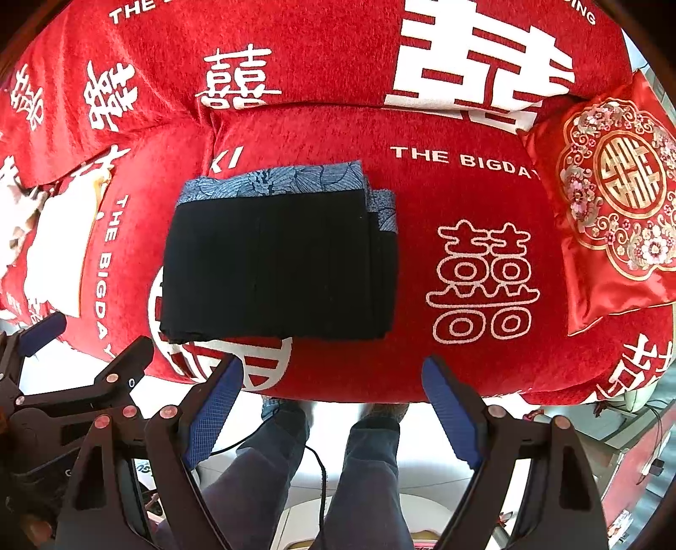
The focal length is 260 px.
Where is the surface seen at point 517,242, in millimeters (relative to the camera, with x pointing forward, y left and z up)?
(324, -286, 69)

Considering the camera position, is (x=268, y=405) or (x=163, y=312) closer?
(x=163, y=312)

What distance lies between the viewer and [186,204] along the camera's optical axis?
11.16 inches

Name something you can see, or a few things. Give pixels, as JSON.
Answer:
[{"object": "red embroidered cushion", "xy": [621, 203]}]

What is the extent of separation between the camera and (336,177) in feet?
0.882

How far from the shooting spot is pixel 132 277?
0.365 metres

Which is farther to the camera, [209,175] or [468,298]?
[209,175]

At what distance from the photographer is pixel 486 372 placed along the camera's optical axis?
318 mm

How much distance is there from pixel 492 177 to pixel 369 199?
0.832ft

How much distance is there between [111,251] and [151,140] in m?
0.285

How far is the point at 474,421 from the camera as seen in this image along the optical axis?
69 millimetres

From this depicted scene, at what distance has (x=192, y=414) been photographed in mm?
74

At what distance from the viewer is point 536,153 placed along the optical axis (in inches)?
13.65

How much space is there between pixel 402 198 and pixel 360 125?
16.6cm

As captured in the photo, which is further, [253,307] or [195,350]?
[195,350]

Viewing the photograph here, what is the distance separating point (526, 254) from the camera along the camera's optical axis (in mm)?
320

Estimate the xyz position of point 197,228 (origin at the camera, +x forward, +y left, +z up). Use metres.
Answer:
(0.282, 0.164, 0.072)

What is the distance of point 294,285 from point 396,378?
18.6cm
